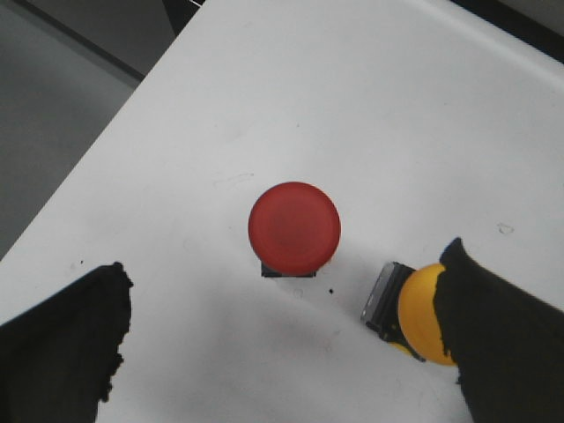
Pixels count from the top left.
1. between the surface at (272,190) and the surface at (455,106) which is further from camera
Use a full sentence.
Ranking the surface at (272,190) and the surface at (455,106) by depth, the farther comes out as the surface at (455,106).
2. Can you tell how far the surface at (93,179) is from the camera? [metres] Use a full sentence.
The camera sees the surface at (93,179) at a depth of 0.252 m.
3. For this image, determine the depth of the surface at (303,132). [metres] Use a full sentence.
Measured from the camera, the surface at (303,132) is 0.264 m away.
